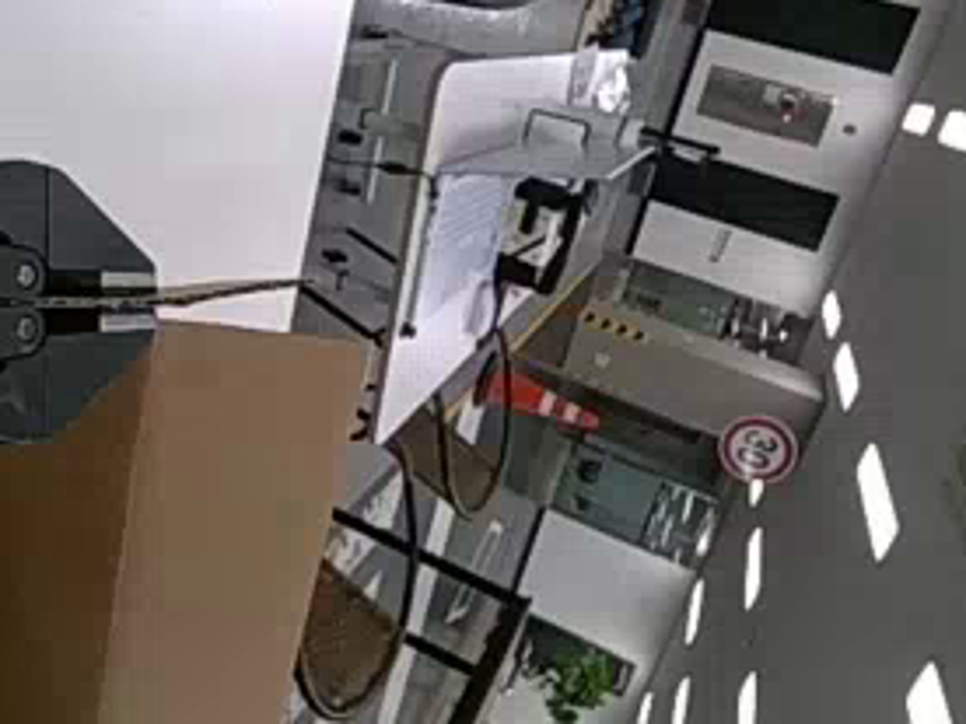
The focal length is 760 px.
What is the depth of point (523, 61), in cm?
122.9
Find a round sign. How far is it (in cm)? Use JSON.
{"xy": [761, 445], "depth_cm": 473.7}
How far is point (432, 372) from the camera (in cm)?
134.3
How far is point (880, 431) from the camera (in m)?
5.623
